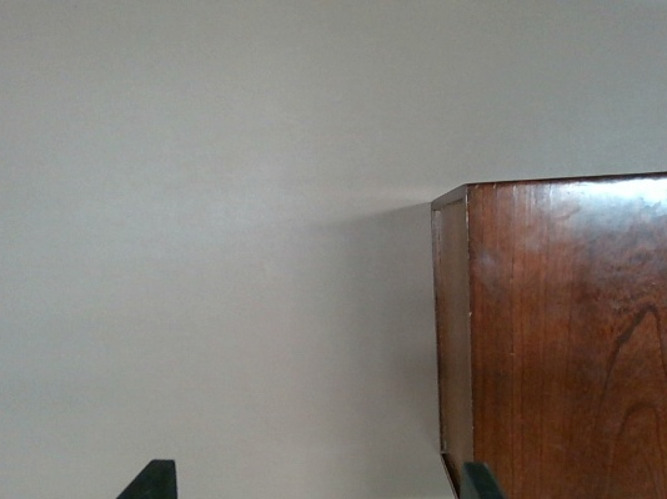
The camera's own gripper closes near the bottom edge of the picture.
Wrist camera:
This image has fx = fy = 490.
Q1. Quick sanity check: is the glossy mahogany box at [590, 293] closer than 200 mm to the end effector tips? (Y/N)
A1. N

